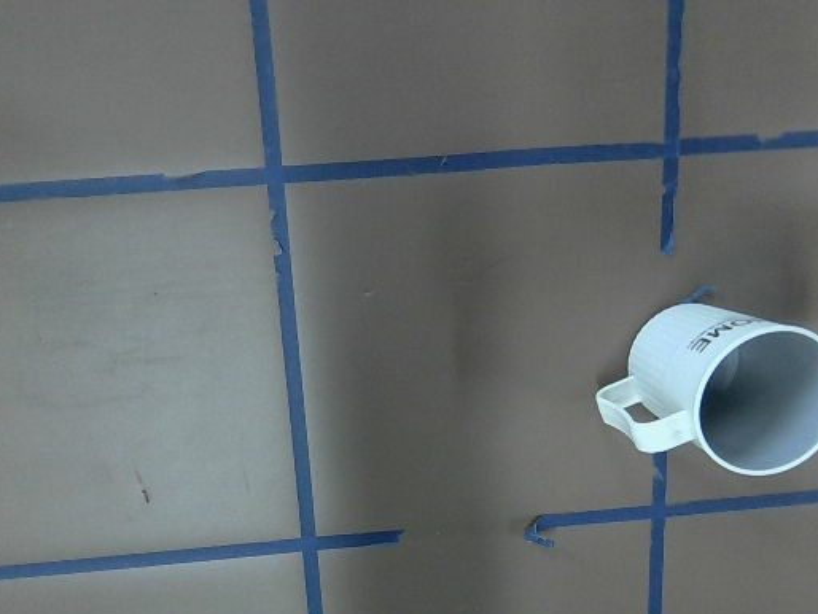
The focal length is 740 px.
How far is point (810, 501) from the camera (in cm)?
51.8
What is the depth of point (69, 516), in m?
0.481
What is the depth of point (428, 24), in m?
0.423
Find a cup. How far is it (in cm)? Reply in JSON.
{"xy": [747, 388], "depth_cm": 45.6}
